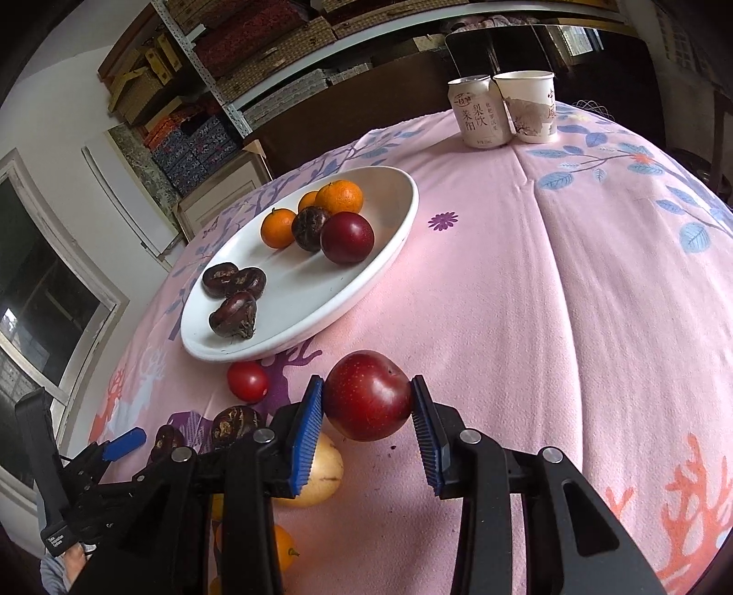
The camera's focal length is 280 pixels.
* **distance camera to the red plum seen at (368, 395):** 10.1 cm.
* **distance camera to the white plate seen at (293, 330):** 15.1 cm.
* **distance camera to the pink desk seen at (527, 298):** 14.1 cm.
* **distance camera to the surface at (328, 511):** 11.4 cm.
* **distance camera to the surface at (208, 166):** 116.0 cm.
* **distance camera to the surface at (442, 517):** 9.3 cm.
